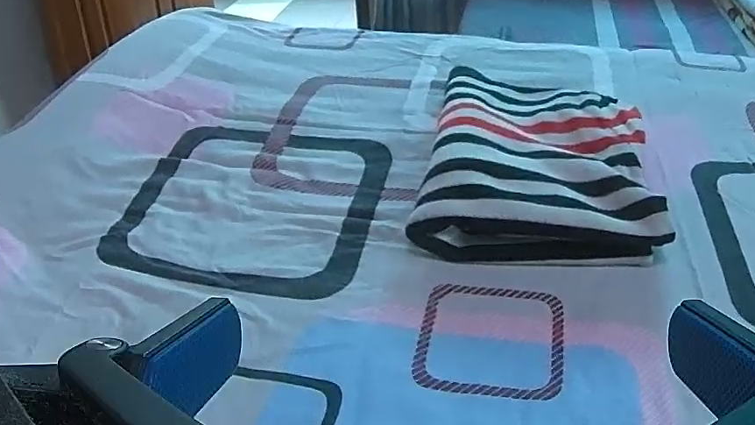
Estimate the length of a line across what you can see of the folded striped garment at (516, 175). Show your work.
Real size ≈ 23.0 cm
Opposite edges: (430, 158), (667, 205)
Size in the image = √((667 - 430)² + (205 - 158)²) = 242 px
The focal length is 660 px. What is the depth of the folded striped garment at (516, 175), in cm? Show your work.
Distance = focal length · real size / size in the image = 660 · 23.0 / 242 = 62.7 cm
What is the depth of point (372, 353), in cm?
46.5
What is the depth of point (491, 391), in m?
0.44
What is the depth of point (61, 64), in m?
1.87
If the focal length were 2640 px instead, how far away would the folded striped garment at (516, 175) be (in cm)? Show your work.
Distance = focal length · real size / size in the image = 2640 · 23.0 / 242 = 250.9 cm
